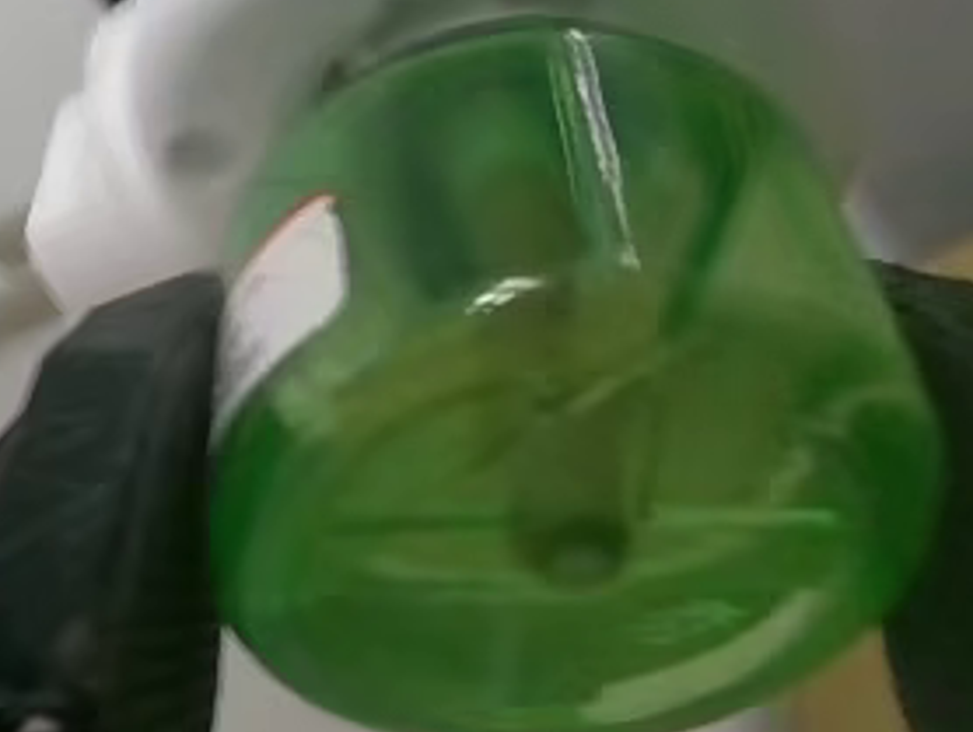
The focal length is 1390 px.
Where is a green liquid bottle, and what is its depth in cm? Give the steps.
Position in the image: (579, 439)
Edges: (222, 388), (918, 388)
Size in pixels = 918 - 222 = 696 px
Actual size: about 3.8 cm
Depth = focal length * actual size / size in pixels = 1390 * 3.8 / 696 = 7.6 cm
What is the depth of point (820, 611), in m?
0.083
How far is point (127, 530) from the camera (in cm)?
6.6
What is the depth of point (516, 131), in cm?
8.3
